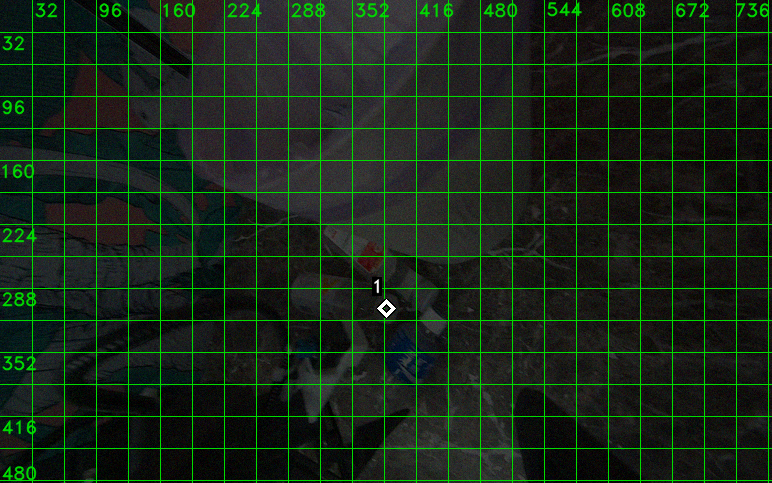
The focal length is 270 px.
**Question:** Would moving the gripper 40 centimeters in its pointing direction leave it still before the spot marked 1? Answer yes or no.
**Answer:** No

